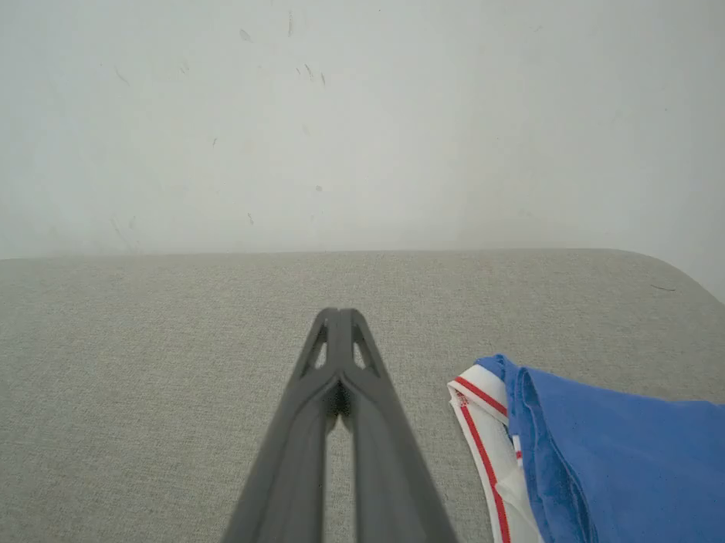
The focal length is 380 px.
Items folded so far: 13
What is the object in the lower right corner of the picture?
It is a folded piece of blue and white fabric with red stripes.

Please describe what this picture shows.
A grey gripper extends over a plain greyish-beige surface in front of a scuffed pale wall, with a folded piece of blue and white fabric with red stripes lying to the right.

Figure out whether the spot at pixel (584, 154) or the garment at (659, 456) is nearer the camera.
That's the garment at (659, 456).

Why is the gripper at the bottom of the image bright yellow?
It is not yellow; it is grey.

Of the two, the spot at pixel (322, 287) and the spot at pixel (428, 45), which one is farther back?
The spot at pixel (428, 45) lies farther out.

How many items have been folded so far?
13 items.

What's the camera-distance offset of the spot at pixel (434, 220) beyond the spot at pixel (364, 28)? A rough figure will do.
About 148 millimeters.

